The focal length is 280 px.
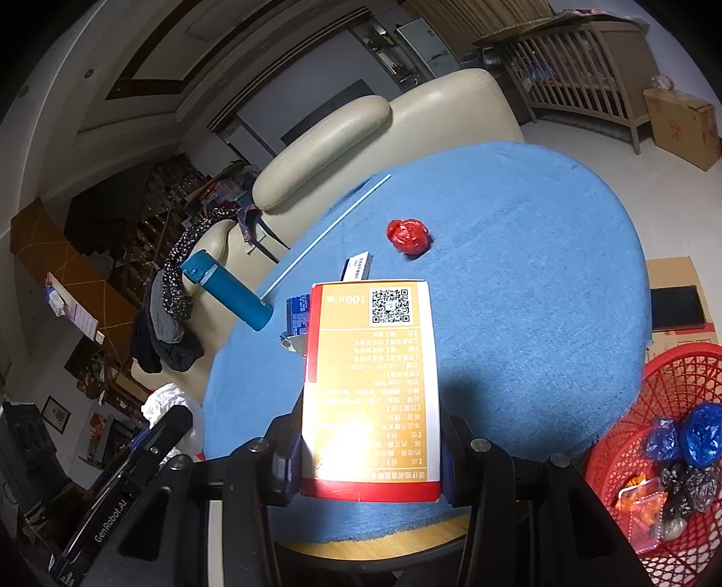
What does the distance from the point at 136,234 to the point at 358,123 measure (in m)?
3.218

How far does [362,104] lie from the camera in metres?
0.629

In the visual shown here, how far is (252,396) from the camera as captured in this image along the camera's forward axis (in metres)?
0.431

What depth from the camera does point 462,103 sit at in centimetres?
59.2

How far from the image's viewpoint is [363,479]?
77 mm

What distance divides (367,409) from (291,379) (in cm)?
32.7

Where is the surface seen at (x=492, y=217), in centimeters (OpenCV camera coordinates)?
(17.2, -13.7, 33.1)

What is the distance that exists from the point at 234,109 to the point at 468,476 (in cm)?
518.0

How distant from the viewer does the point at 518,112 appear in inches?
66.86

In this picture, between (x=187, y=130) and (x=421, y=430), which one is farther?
(x=187, y=130)

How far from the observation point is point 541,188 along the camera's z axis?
30.1 cm

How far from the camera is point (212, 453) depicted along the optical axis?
397 millimetres

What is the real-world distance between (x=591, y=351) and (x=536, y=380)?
0.053 meters

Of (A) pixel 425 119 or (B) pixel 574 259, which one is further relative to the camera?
(A) pixel 425 119

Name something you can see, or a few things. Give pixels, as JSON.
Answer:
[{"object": "red mesh basket", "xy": [650, 407]}]

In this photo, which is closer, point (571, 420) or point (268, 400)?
point (571, 420)

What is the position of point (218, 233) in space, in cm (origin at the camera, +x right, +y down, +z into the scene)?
(-56.2, -32.3, 91.9)

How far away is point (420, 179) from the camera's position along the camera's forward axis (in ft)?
1.870
